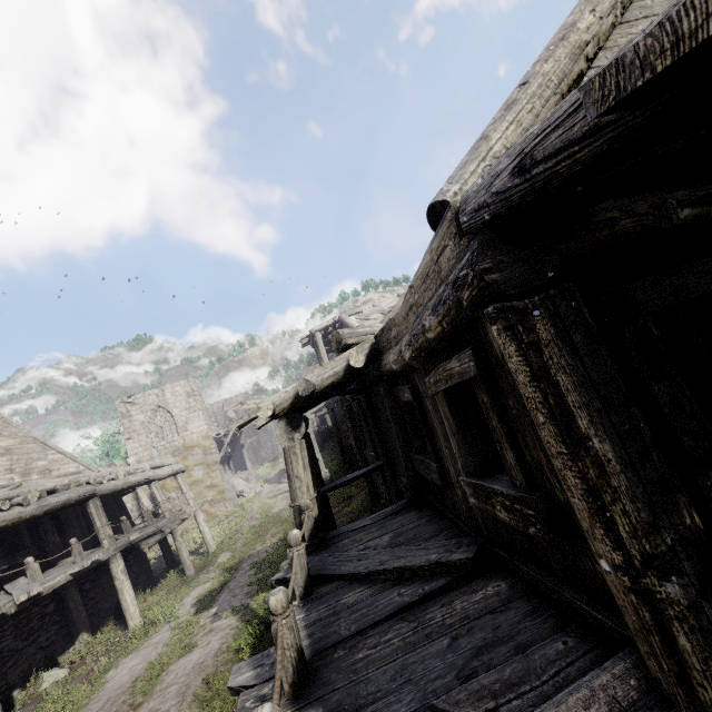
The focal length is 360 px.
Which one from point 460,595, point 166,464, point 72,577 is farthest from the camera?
point 166,464

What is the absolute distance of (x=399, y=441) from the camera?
6.54 m

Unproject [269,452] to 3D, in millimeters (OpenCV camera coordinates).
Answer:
(-12692, 14166, 52406)

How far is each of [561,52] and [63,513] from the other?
19532 millimetres

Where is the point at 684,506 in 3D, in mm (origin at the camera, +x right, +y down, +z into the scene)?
(1616, 741, 1750)

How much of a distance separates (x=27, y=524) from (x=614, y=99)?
17959 millimetres

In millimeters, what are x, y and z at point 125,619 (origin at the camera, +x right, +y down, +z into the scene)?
(-8597, 9798, 13258)

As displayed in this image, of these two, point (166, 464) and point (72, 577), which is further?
point (166, 464)

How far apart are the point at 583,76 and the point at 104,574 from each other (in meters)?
20.3

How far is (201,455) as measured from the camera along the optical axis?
28516 millimetres

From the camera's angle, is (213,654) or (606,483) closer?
(606,483)

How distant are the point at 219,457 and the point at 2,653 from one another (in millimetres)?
18558

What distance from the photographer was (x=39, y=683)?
402 inches

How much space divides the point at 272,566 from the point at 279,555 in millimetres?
699

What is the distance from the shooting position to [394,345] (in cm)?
538

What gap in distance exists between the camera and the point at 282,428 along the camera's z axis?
6617 mm

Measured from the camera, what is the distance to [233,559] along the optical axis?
594 inches

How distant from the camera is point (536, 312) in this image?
2018mm

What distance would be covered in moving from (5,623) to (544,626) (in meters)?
15.3

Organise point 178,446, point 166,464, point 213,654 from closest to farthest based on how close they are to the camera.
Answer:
point 213,654
point 166,464
point 178,446

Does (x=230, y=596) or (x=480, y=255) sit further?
(x=230, y=596)

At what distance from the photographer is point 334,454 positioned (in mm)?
37875

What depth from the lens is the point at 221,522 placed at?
2556 cm
